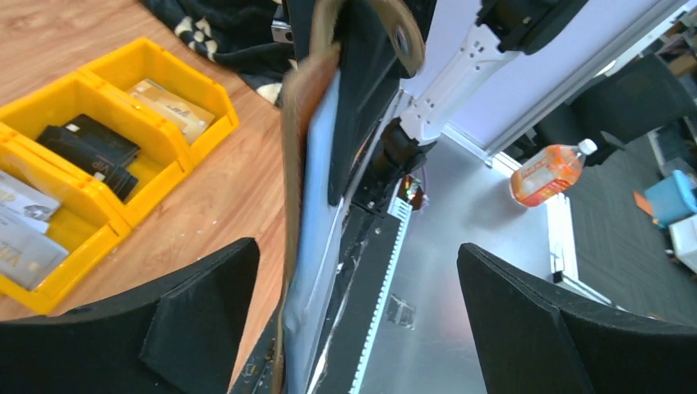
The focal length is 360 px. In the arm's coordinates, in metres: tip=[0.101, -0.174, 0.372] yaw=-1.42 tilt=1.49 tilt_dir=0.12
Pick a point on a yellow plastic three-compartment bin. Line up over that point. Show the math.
Yellow plastic three-compartment bin: pixel (123, 214)
Spot straight below the gripper: (228, 371)
Offset right in the image ≈ -0.160 m
Offset up in the image ≈ 0.149 m
Image right, in the arm's axes = (cos(yaw), sin(yaw)) = (cos(-1.42), sin(-1.42)) = (0.150, -0.989)
Image up, in the arm's axes = (-sin(yaw), cos(yaw)) = (0.989, 0.150)
Move = offset right × image right + offset up × image up = -0.160 × (0.150, -0.989) + 0.149 × (0.989, 0.150) = (0.123, 0.181) m
Goal = tip + move = (0.101, -0.174) + (0.123, 0.181) = (0.224, 0.007) m
Length of the move = √(0.123² + 0.181²) = 0.219 m
Lined up before moving (within 0.02 m)? 0.219 ≥ 0.02, so no
